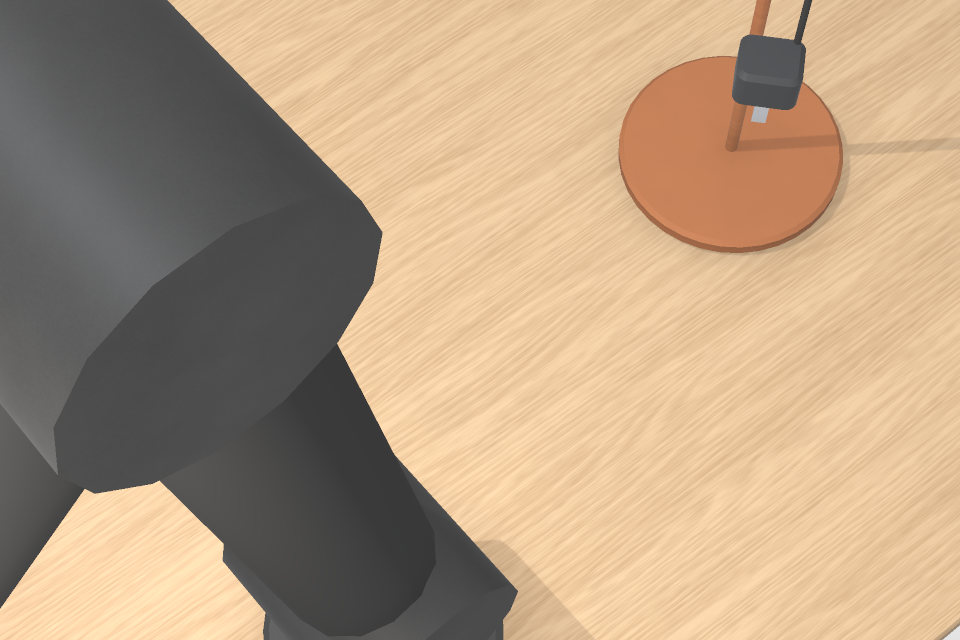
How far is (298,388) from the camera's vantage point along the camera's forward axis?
21.32 inches

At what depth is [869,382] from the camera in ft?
3.499

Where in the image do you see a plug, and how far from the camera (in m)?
(768, 74), 0.709 m

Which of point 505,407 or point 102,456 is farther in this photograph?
point 505,407

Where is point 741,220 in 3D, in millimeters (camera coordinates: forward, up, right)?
(1103, 65, 172)

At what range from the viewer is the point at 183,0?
3.951 ft

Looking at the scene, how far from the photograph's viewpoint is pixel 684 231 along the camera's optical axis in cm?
110.1

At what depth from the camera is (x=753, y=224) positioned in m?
1.101

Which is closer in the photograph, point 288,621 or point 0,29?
point 0,29

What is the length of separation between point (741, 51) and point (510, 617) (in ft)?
1.382

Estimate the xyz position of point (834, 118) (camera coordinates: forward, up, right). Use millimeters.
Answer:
(1152, 138, 243)

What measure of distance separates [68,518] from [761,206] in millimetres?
487

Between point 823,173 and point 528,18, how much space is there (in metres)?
0.238

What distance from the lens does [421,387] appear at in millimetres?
1070

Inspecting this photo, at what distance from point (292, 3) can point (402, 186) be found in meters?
0.172

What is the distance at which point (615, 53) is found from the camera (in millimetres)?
1178

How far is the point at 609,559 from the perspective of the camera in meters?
1.019

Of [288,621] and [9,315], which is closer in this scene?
[9,315]
